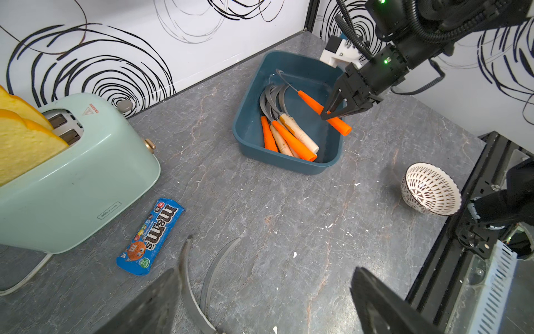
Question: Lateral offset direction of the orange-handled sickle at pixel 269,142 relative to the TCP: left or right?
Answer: Right, I think.

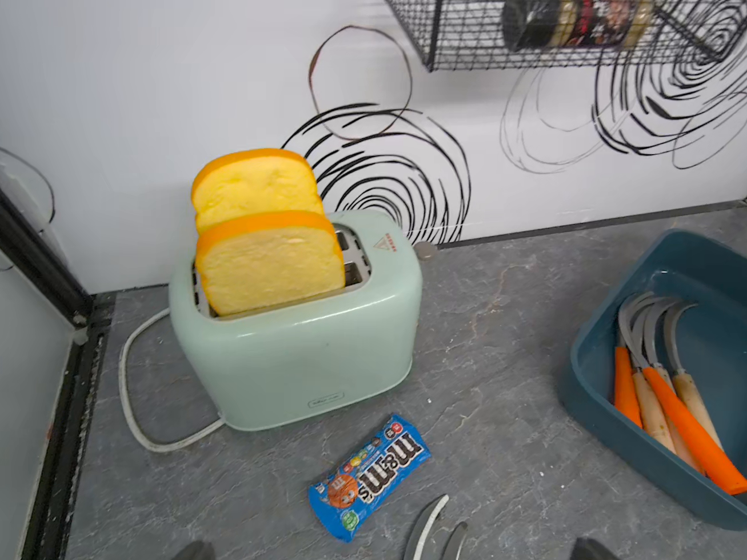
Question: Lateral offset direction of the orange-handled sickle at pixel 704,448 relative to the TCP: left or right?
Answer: Right, I think.

